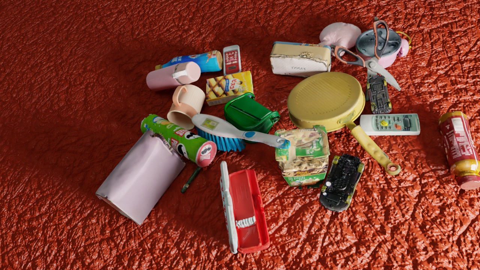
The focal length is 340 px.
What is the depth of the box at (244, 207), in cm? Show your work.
Opposite edges: (225, 161), (240, 252)
Real size across the line of sight: about 20.8 cm
Size in pixels = sqrt((240 - 225)^2 + (252 - 161)^2) = 92 px
Distance = focal length * real size / size in pixels = 340 * 20.8 / 92 = 76.9 cm
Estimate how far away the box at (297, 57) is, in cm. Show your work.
Opposite edges: (269, 57), (331, 62)
Real size across the line of sight: about 17.8 cm
Size in pixels = sqrt((331 - 269)^2 + (62 - 57)^2) = 62 px
Distance = focal length * real size / size in pixels = 340 * 17.8 / 62 = 97.6 cm
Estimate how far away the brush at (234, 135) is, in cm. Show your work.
Opposite edges: (191, 118), (287, 148)
Real size across the line of sight: about 24.5 cm
Size in pixels = sqrt((287 - 191)^2 + (148 - 118)^2) = 101 px
Distance = focal length * real size / size in pixels = 340 * 24.5 / 101 = 82.5 cm
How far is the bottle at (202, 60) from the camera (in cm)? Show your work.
Opposite edges: (155, 66), (222, 61)
Real size across the line of sight: about 21.6 cm
Size in pixels = sqrt((222 - 155)^2 + (66 - 61)^2) = 67 px
Distance = focal length * real size / size in pixels = 340 * 21.6 / 67 = 109.6 cm
